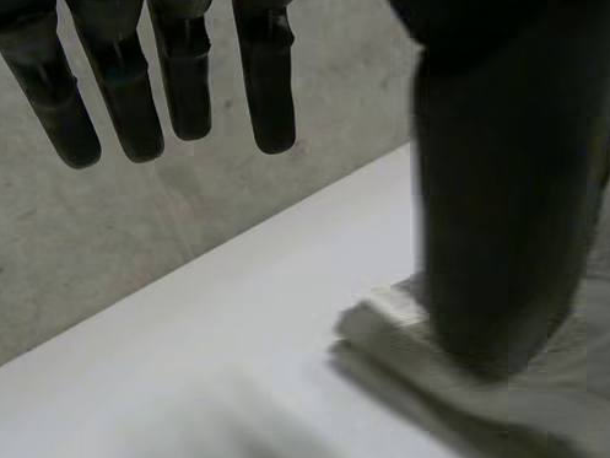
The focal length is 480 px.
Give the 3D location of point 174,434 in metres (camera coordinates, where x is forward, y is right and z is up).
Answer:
(0.329, -0.093, -0.146)

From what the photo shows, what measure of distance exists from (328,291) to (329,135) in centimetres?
36.3

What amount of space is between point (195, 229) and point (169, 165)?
0.091 m

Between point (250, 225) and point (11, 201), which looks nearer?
point (11, 201)

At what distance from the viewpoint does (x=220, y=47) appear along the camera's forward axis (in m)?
0.649

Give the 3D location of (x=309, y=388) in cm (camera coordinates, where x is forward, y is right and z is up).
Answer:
(33.1, 0.3, -11.1)

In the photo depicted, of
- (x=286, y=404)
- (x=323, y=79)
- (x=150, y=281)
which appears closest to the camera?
(x=286, y=404)

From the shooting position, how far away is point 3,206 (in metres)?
0.521

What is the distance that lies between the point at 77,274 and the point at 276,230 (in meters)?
0.257

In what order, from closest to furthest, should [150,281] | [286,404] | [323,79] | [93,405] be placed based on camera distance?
[286,404]
[93,405]
[150,281]
[323,79]

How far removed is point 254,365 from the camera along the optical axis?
378 millimetres

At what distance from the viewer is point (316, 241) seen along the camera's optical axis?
570 millimetres

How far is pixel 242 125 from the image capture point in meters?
0.673

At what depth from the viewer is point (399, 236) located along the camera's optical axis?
1.689 ft

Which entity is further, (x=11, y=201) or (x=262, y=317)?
(x=11, y=201)

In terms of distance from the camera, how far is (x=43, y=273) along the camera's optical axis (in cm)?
54.8

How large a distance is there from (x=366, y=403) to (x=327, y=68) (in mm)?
563

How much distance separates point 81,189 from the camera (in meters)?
0.566

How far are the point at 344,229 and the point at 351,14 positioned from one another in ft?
1.228

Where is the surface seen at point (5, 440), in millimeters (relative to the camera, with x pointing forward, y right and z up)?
(388, -259, -183)

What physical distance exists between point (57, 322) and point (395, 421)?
45.0 centimetres

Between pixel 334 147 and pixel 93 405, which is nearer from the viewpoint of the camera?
pixel 93 405

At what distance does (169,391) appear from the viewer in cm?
38.1
